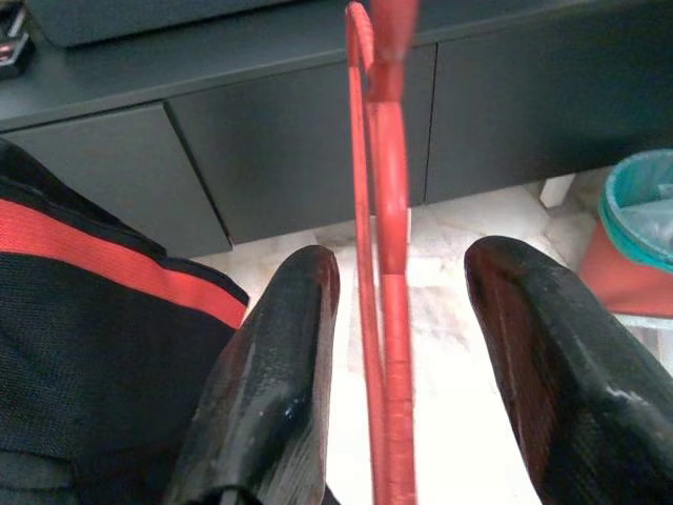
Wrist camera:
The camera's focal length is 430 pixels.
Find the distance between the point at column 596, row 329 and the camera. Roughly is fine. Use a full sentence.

From the viewpoint of this photo, the point at column 596, row 329 is 6 centimeters away.

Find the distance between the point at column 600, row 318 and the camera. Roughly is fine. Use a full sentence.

From the viewpoint of this photo, the point at column 600, row 318 is 6 centimeters away.

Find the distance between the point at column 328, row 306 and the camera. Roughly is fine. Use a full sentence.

From the viewpoint of this photo, the point at column 328, row 306 is 8 centimeters away.

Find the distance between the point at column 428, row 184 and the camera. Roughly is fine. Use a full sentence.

From the viewpoint of this photo, the point at column 428, row 184 is 78 centimeters away.

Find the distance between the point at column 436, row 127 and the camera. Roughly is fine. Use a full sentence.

From the viewpoint of this photo, the point at column 436, row 127 is 68 centimeters away.

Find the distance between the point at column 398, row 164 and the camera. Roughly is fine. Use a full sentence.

From the viewpoint of this photo, the point at column 398, row 164 is 7 centimeters away.

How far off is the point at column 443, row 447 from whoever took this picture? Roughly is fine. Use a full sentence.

In camera coordinates, the point at column 443, row 447 has a depth of 77 centimeters.

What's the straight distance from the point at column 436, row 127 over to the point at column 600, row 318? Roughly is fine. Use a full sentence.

The point at column 436, row 127 and the point at column 600, row 318 sit about 66 centimeters from each other.

